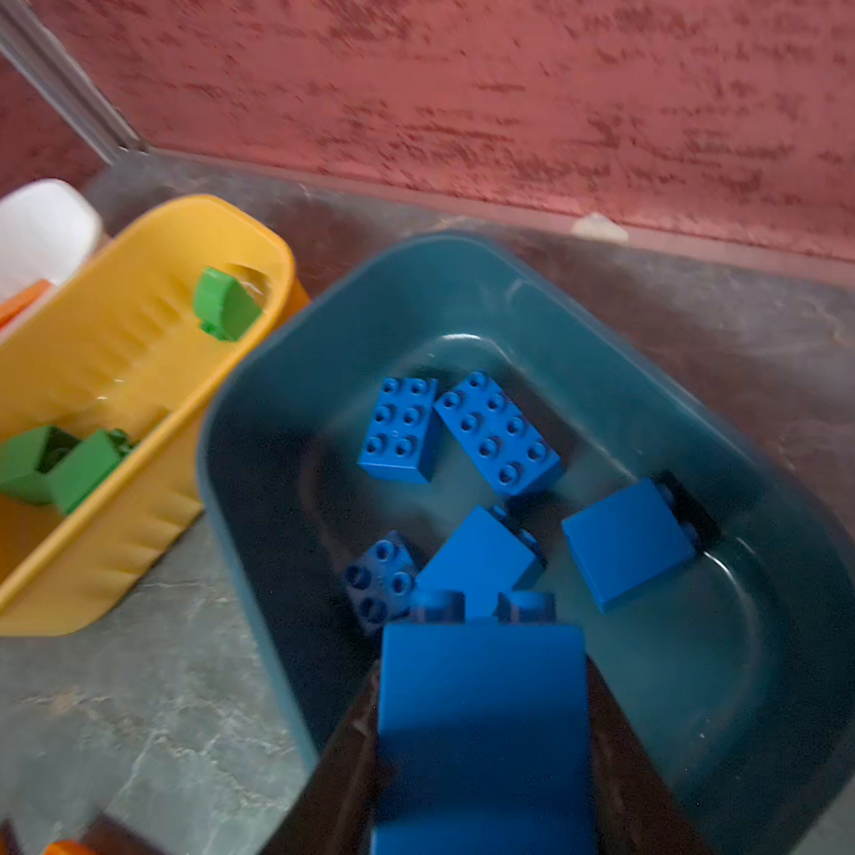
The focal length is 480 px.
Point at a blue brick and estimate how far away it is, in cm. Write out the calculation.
Location: (627, 539)
Opposite edges: (578, 569), (672, 513)
Apparent span = sqrt((672 - 578)^2 + (569 - 513)^2) = 109 px
True span: about 4.0 cm
Distance from the camera = focal length * true span / apparent span = 480 * 4.0 / 109 = 17.6 cm
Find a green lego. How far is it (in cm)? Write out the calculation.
Location: (28, 455)
Opposite edges: (13, 497), (48, 425)
Apparent span = sqrt((48 - 13)^2 + (497 - 425)^2) = 80 px
True span: about 4.6 cm
Distance from the camera = focal length * true span / apparent span = 480 * 4.6 / 80 = 27.6 cm
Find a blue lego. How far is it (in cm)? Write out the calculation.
Location: (504, 443)
Opposite edges: (454, 388), (542, 491)
Apparent span = sqrt((542 - 454)^2 + (491 - 388)^2) = 135 px
True span: about 6.5 cm
Distance from the camera = focal length * true span / apparent span = 480 * 6.5 / 135 = 23.1 cm
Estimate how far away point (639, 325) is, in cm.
25.9
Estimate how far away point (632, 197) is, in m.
0.30
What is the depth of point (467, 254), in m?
0.23
